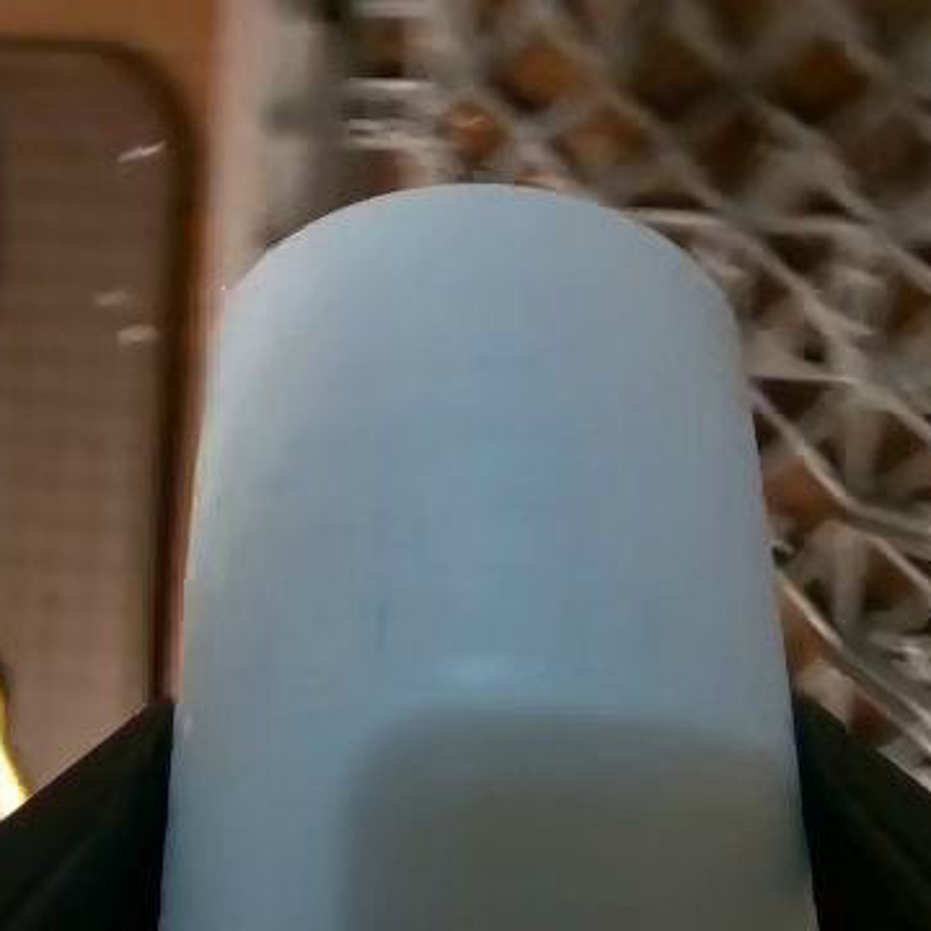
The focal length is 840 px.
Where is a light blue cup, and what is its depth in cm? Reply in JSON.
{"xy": [474, 518], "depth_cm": 7.1}
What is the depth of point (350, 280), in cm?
8.3
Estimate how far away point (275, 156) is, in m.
0.26
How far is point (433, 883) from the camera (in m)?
0.06
